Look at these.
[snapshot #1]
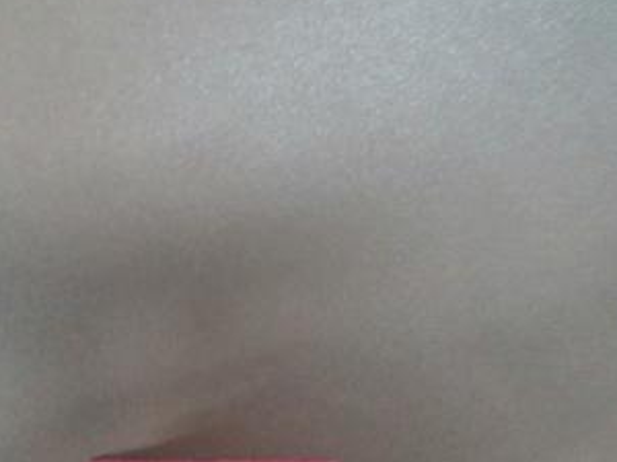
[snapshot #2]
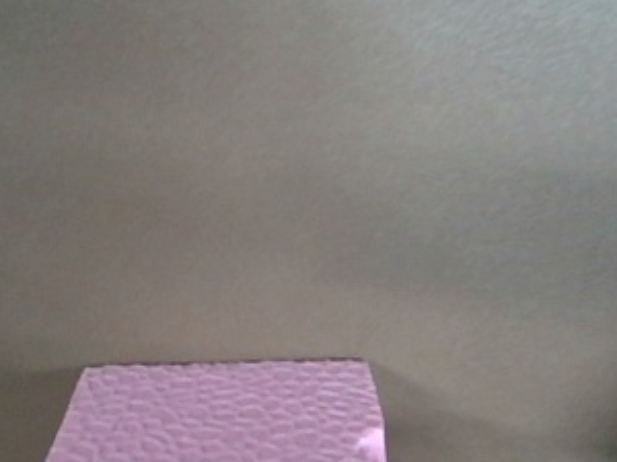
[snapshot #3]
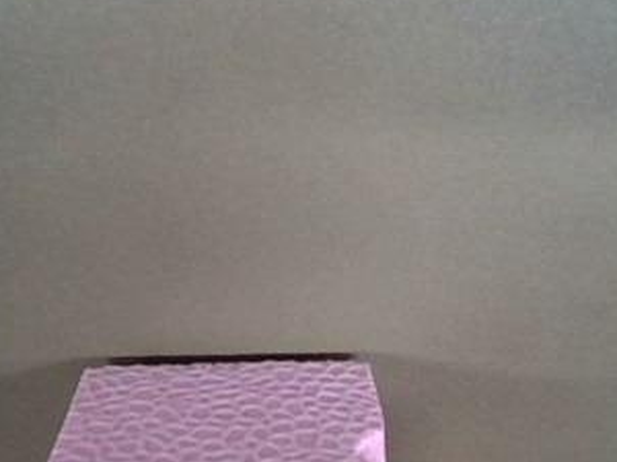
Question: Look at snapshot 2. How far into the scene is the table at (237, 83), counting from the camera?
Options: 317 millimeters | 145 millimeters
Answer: 145 millimeters

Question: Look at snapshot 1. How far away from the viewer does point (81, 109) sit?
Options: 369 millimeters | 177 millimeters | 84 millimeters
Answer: 177 millimeters

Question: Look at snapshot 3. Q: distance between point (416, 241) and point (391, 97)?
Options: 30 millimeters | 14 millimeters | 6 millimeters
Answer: 30 millimeters

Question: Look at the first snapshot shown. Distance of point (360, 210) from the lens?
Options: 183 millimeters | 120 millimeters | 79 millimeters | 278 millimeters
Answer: 183 millimeters

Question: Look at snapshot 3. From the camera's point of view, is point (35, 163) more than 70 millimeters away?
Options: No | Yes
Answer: Yes

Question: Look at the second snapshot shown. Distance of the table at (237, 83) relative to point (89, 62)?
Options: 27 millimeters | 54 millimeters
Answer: 27 millimeters

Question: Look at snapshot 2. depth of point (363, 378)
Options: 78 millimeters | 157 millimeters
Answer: 157 millimeters

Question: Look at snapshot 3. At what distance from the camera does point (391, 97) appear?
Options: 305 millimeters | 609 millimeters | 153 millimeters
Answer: 153 millimeters

